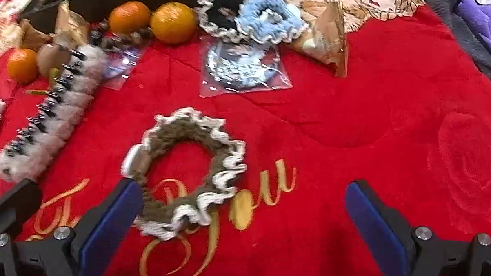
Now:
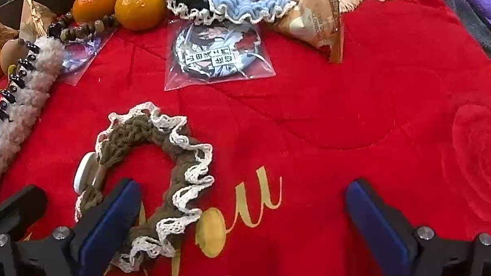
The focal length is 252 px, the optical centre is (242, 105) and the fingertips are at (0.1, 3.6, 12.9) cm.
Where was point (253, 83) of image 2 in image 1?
[274, 93]
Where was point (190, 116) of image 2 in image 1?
[226, 119]
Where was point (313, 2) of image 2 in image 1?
[323, 26]
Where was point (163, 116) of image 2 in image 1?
[205, 117]
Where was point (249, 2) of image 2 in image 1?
[271, 25]
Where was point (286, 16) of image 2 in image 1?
[301, 37]
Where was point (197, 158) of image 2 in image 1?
[230, 151]
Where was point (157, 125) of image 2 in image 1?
[201, 125]
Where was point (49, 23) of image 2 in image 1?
[86, 32]
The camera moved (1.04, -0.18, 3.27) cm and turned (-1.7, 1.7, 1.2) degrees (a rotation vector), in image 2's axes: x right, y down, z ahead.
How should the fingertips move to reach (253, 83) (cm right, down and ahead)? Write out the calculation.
Same point in image 1: (274, 93)
Lens distortion: too large to triangulate
Depth by eye ≈ 14.2 cm
Right of the camera = (x - centre x) * depth / focal length = (253 - 242) * 14.2 / 252 = 0.6 cm
Down from the camera = (y - centre y) * depth / focal length = (83 - 105) * 14.2 / 252 = -1.2 cm
Offset = (right, down, depth) - fingertips = (0.6, -1.2, 14.2) - (0.1, 3.6, 12.9) = (0.5, -4.8, 1.3) cm
Is that point where the fingertips would close? no
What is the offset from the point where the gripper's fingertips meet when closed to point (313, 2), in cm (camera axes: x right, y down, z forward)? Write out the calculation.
Same point in image 1: (323, 26)
Lens distortion: too large to triangulate
Depth by eye ≈ 14.5 cm
Right of the camera ≈ 4.5 cm
Down from the camera ≈ -6.5 cm
Offset = (right, down, depth) - fingertips = (4.5, -6.5, 14.5) - (0.1, 3.6, 12.9) = (4.4, -10.1, 1.6) cm
Is that point where the fingertips would close? no
